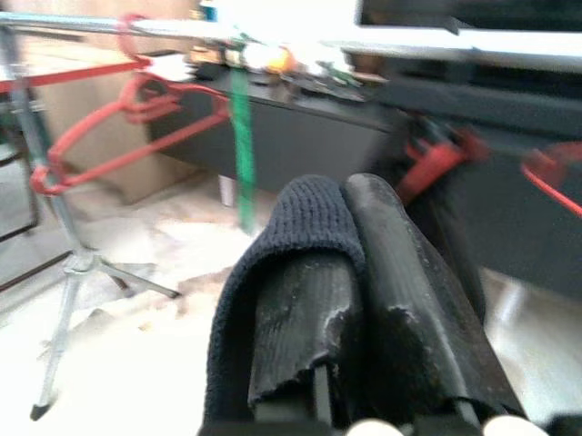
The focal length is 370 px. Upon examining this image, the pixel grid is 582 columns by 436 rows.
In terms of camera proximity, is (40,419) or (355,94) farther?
(355,94)

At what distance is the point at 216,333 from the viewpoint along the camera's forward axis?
68 mm

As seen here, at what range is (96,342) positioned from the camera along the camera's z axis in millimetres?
994

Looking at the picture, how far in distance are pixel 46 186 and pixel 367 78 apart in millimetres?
956

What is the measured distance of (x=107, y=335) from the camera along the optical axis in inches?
39.94

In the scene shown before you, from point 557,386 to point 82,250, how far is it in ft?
3.890

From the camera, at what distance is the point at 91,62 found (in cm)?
84.3

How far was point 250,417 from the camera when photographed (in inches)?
2.54

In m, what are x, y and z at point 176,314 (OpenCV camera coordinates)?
(-0.339, 0.300, 1.079)

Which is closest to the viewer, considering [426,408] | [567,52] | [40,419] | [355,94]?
[426,408]

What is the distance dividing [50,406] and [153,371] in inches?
8.95

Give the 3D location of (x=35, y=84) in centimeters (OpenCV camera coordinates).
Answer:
(-52.2, -25.9, 74.9)

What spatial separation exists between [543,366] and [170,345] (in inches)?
38.39

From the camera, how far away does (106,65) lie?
2.744ft

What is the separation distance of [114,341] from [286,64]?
3.584ft

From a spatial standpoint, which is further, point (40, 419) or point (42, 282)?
point (42, 282)

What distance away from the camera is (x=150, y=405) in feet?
2.815

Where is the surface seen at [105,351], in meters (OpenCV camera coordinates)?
(-0.495, 0.368, 0.974)

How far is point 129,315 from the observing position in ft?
3.520

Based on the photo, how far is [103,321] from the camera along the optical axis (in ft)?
3.460

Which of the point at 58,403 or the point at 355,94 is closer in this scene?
the point at 58,403

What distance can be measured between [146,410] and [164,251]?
0.582m

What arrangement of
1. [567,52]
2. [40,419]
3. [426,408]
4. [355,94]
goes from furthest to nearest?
[355,94], [40,419], [567,52], [426,408]
